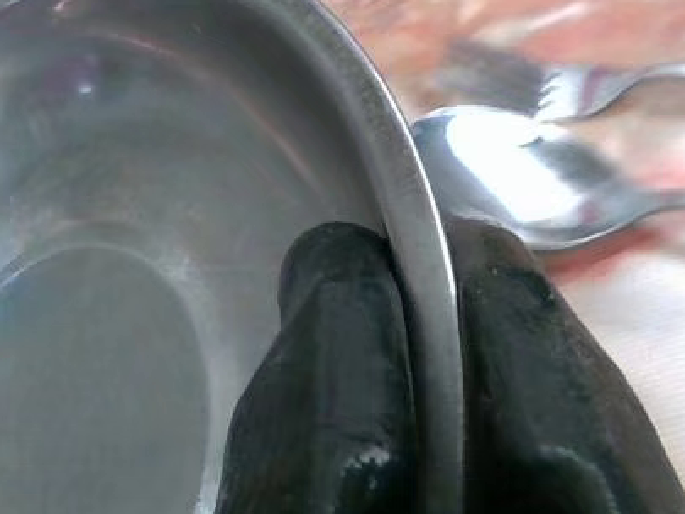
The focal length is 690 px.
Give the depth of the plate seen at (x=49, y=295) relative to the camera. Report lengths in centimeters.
Its depth is about 15.7 cm.
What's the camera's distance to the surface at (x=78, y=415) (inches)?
5.3 in from the camera.
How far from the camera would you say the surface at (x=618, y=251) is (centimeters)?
About 14.9 cm.
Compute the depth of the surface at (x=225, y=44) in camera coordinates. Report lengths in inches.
Roughly 4.9 in from the viewpoint.
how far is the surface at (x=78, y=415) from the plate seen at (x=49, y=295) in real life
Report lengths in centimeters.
It comes to 3.5 cm.
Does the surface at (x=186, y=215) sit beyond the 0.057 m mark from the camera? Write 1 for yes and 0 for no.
1
